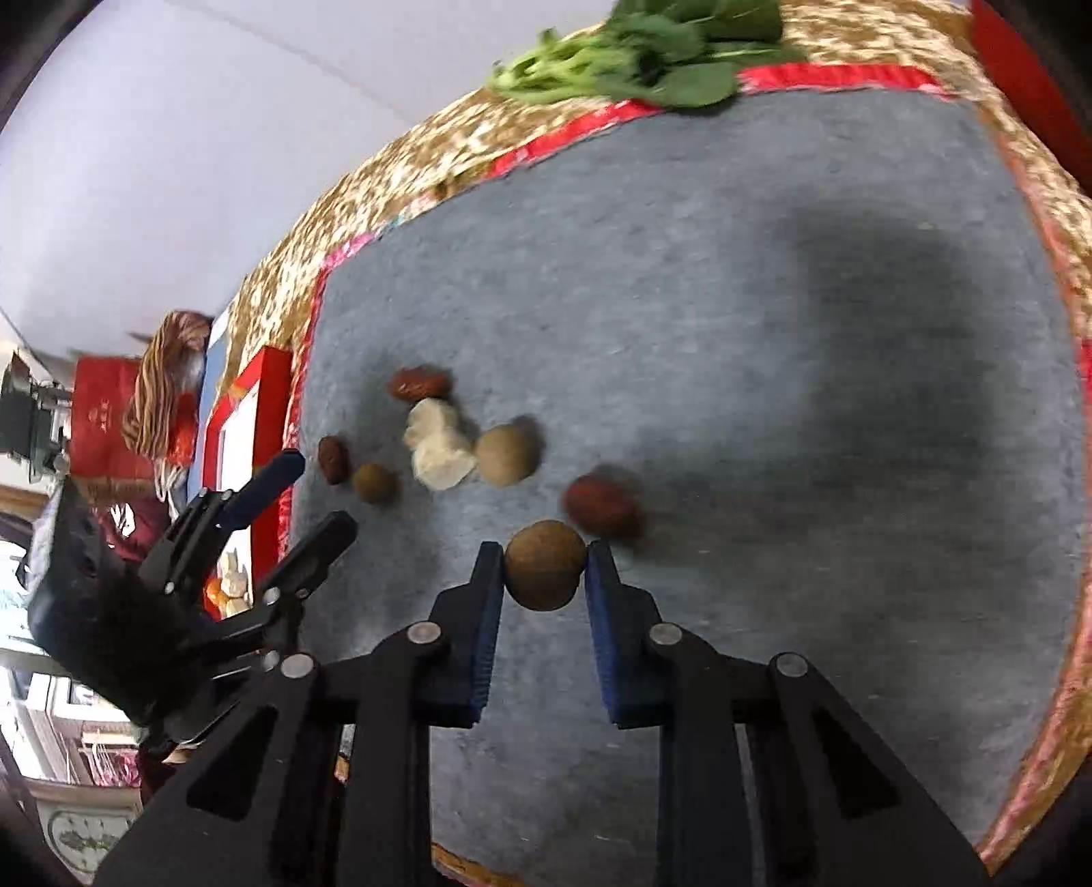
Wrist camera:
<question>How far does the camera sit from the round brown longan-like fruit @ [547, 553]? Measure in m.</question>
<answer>0.11</answer>
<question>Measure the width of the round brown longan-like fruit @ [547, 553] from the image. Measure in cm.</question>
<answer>2</answer>
